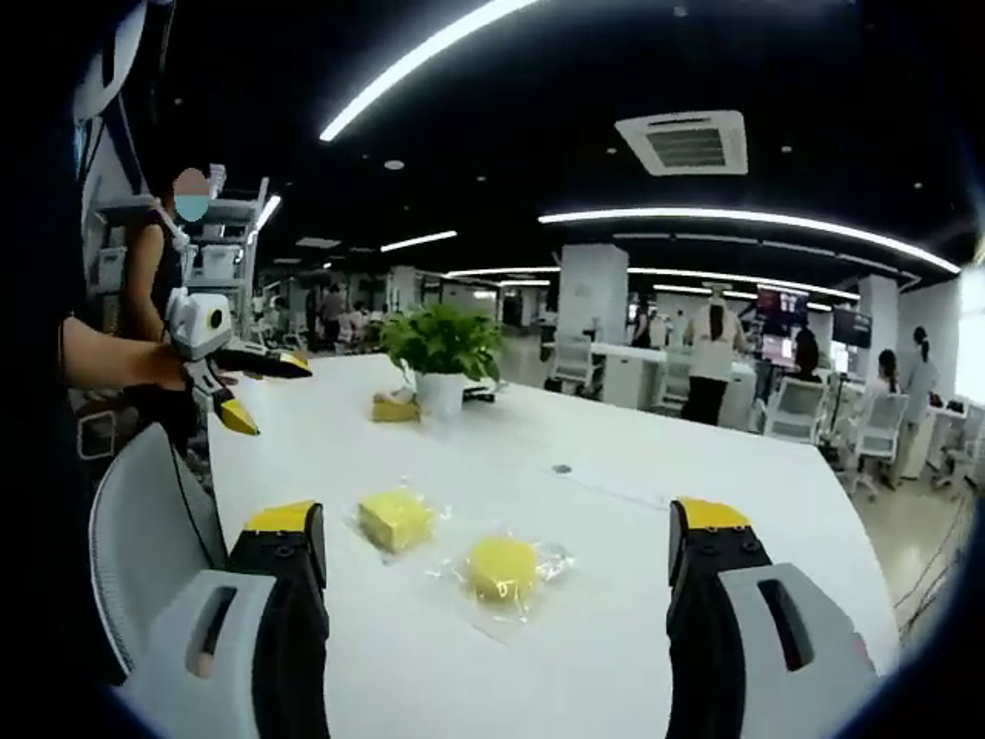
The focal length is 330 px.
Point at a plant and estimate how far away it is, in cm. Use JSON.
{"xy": [439, 339], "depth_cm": 85.6}
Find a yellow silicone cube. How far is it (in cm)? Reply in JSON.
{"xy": [394, 519], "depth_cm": 36.7}
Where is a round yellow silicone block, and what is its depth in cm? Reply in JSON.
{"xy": [500, 561], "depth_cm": 31.3}
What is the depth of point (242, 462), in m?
0.493
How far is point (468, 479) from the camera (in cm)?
57.7
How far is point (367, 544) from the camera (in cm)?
36.2
